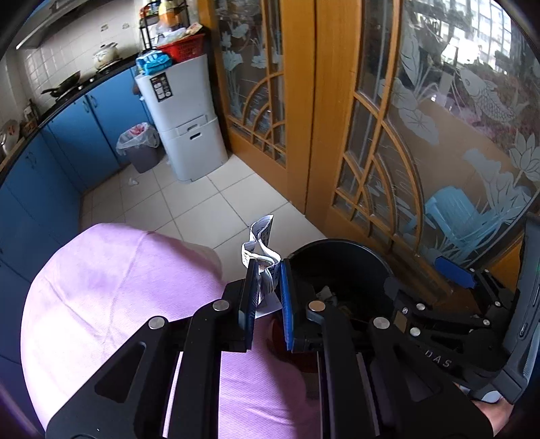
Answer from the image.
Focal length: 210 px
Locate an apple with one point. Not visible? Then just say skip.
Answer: skip
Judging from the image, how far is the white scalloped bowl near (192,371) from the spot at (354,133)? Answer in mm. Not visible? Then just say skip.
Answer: skip
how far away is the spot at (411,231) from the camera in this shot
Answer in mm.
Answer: 485
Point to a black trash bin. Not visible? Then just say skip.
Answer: (341,257)
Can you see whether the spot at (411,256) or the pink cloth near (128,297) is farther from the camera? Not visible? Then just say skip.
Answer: spot at (411,256)
